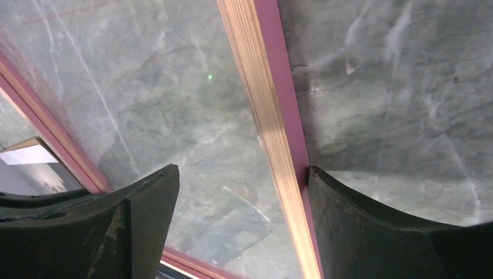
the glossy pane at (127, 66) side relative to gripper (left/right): left
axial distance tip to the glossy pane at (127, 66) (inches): 3
